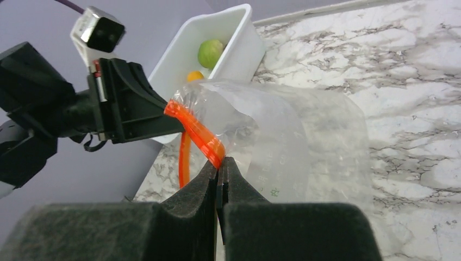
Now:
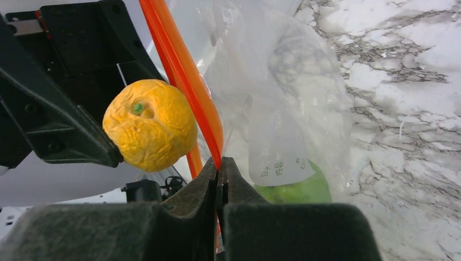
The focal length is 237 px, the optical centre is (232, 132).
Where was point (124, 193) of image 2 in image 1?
hidden
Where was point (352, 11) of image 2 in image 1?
[287, 85]
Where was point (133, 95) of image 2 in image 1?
moved
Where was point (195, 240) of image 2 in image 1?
on the gripper
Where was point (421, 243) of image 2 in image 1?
hidden
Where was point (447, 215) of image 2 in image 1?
hidden
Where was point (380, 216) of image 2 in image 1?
hidden
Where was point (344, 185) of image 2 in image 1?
hidden
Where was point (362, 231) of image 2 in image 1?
on the gripper
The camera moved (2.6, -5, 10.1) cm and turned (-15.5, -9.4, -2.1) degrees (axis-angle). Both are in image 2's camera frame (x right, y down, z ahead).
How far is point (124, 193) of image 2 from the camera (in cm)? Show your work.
Same point in image 1: hidden, so can't triangulate
Depth ≈ 44.9 cm
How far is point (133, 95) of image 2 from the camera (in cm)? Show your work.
Same point in image 1: it moved, so can't triangulate
Depth ≈ 14.0 cm
